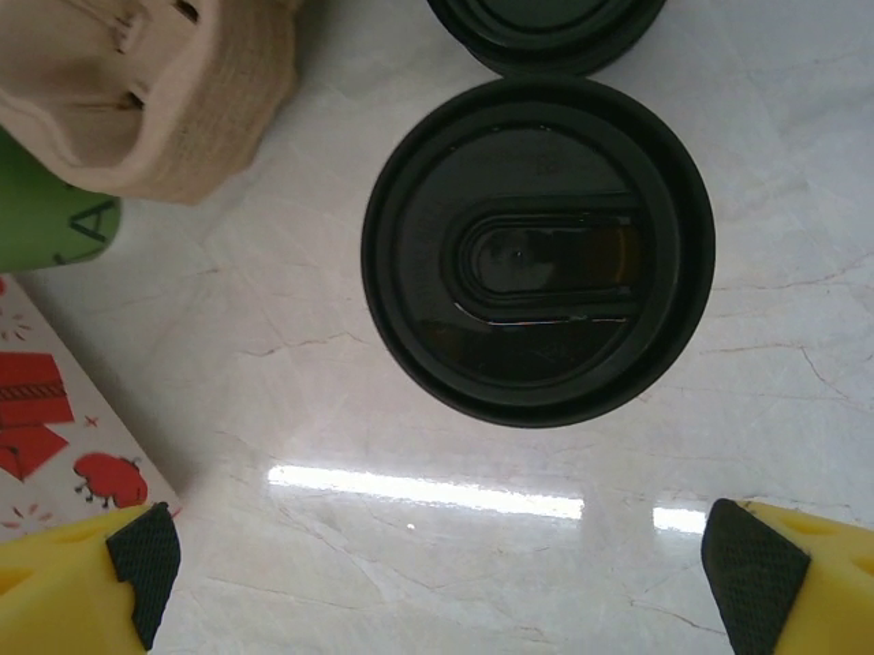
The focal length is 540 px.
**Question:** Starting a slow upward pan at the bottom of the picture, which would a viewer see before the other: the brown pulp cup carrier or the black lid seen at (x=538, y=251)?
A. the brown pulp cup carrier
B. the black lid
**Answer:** B

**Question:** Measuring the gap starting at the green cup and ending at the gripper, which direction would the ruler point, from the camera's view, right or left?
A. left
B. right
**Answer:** B

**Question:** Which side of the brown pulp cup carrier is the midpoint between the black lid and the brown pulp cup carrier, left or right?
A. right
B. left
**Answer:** A

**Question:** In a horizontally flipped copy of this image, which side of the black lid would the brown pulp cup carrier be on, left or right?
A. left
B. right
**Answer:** B

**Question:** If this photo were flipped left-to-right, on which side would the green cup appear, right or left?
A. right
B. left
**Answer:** A

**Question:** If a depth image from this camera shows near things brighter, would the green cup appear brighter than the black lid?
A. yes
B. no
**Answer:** B

